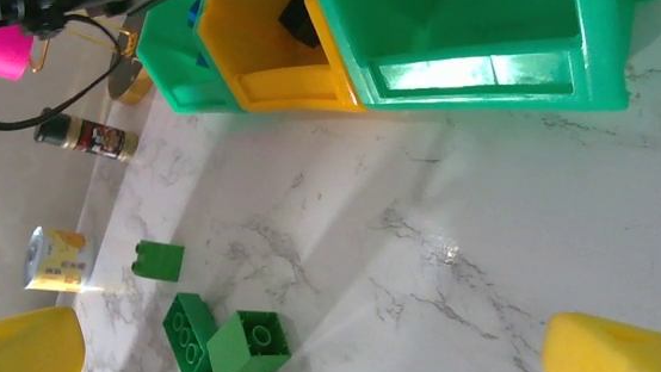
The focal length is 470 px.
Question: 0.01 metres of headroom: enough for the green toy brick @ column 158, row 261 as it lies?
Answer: No.

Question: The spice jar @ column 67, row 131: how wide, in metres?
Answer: 0.034

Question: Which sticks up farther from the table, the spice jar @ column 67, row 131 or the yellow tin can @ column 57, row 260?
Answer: spice jar

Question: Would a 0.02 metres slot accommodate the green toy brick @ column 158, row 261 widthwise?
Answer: No.

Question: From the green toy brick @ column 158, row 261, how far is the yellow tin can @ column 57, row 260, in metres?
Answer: 0.220

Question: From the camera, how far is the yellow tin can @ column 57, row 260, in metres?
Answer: 0.553

